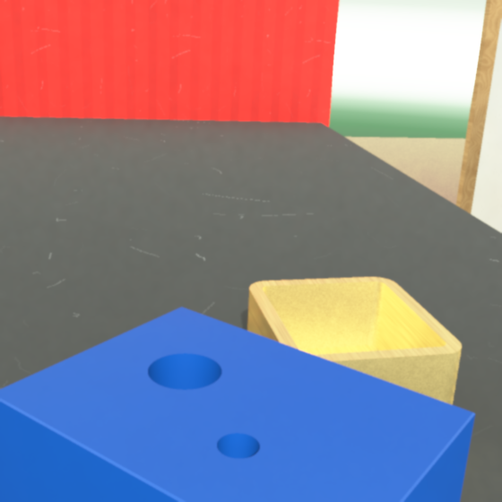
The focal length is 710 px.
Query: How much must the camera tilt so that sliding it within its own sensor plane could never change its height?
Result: 71°
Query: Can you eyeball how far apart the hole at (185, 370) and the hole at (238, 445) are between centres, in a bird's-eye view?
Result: 4.1cm
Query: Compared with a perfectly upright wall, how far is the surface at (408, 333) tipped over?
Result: 0°
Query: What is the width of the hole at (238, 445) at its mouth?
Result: 1.1cm
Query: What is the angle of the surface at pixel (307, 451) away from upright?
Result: 90°
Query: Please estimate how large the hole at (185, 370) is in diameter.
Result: 2.3cm
